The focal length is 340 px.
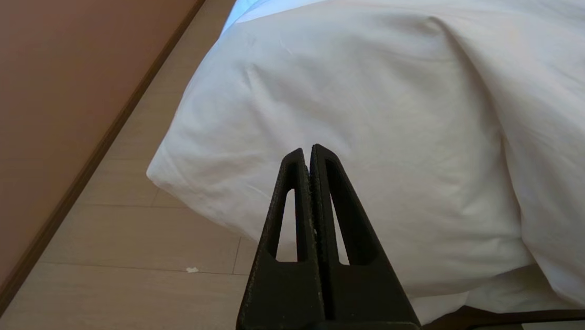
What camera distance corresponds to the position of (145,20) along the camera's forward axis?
1.456 m

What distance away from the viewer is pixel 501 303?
0.411m

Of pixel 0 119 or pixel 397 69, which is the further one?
pixel 0 119

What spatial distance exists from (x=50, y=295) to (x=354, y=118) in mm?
941

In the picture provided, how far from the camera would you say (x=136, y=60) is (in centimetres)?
139.4

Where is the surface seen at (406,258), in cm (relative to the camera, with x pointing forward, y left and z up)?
(30.4, -10.0, -8.2)

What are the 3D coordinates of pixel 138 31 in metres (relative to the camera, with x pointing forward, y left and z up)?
(1.403, 0.643, 0.555)

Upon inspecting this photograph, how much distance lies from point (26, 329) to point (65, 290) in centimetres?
10.9

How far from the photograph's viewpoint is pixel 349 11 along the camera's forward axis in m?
0.269

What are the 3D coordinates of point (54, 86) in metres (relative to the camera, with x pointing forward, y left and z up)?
(0.987, 0.707, 0.234)

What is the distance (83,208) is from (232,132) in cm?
91.0

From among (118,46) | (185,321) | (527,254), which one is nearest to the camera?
(527,254)

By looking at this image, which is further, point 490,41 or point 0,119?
point 0,119

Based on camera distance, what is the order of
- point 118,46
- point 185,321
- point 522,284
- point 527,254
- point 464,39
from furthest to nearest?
point 118,46 > point 185,321 > point 522,284 > point 527,254 > point 464,39

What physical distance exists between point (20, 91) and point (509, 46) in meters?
1.086

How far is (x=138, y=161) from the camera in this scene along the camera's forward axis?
44.13 inches

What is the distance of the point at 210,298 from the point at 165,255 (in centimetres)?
18.4

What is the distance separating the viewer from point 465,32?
22.1cm

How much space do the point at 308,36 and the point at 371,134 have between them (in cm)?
9.3

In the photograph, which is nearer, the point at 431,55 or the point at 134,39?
the point at 431,55

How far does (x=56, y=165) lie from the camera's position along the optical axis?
3.244ft

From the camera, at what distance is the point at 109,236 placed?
0.929 metres

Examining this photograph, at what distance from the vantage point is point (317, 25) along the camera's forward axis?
277mm
